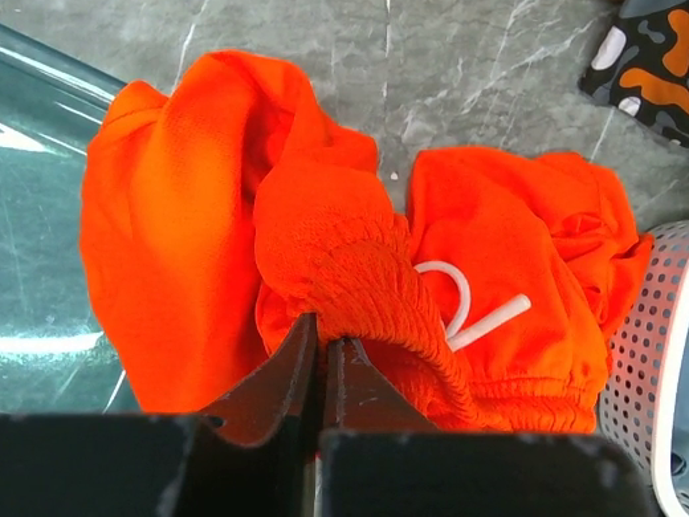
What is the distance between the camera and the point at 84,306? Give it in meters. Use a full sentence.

The point at 84,306 has a depth from the camera of 0.304m.

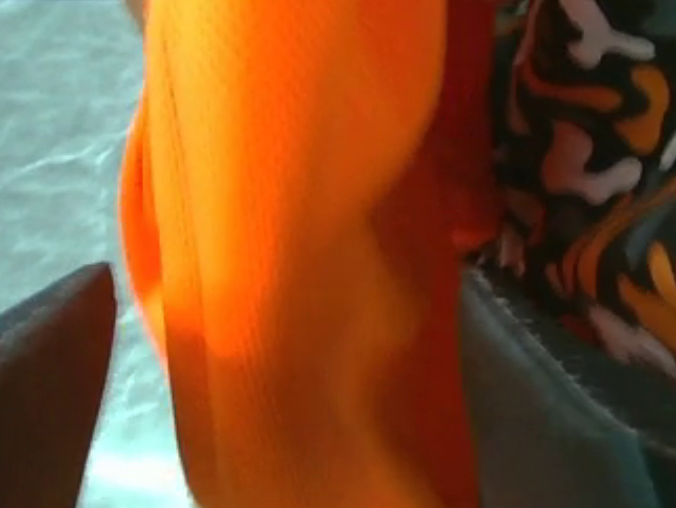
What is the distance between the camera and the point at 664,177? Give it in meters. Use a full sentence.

The point at 664,177 has a depth from the camera of 0.282m.

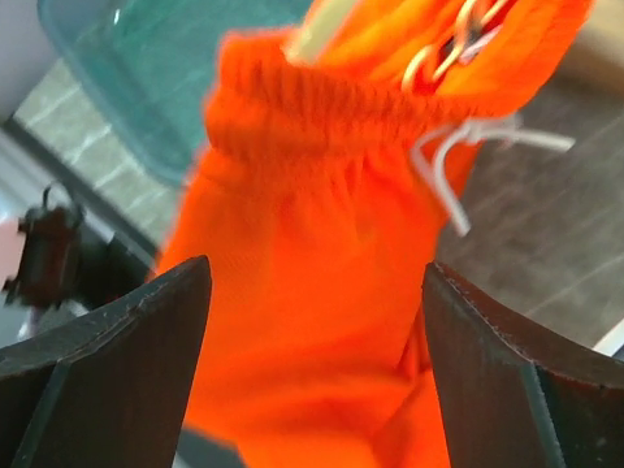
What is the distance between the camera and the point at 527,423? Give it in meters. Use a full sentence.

The point at 527,423 has a depth from the camera of 0.067m.

